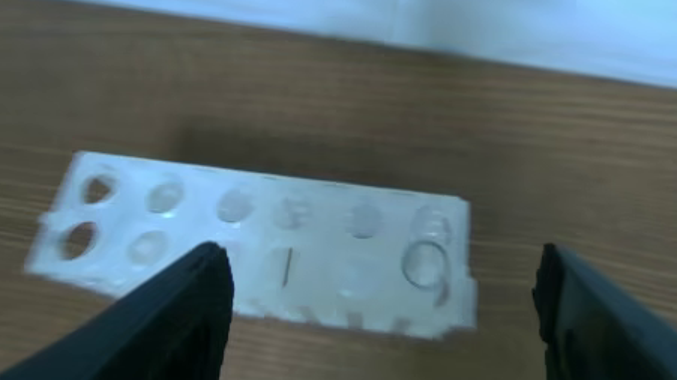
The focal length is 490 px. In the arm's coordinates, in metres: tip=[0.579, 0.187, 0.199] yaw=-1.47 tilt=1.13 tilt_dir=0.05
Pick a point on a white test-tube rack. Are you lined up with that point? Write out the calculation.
White test-tube rack: at (129, 230)
Going straight down, the gripper lands at: (375, 356)
Offset right in the picture ≈ -0.110 m
Offset up in the picture ≈ 0.038 m
Picture right, in the arm's axes = (cos(yaw), sin(yaw)) = (cos(-1.47), sin(-1.47)) = (0.101, -0.995)
Picture up, in the arm's axes = (-sin(yaw), cos(yaw)) = (0.995, 0.101)
Move = offset right × picture right + offset up × picture up = -0.110 × (0.101, -0.995) + 0.038 × (0.995, 0.101) = (0.027, 0.113) m
New position = tip + move = (0.579, 0.187) + (0.027, 0.113) = (0.606, 0.300) m
Distance to move = √(0.027² + 0.113²) = 0.116 m
Lined up (within 0.02 m)? 0.116 ≥ 0.02, so no
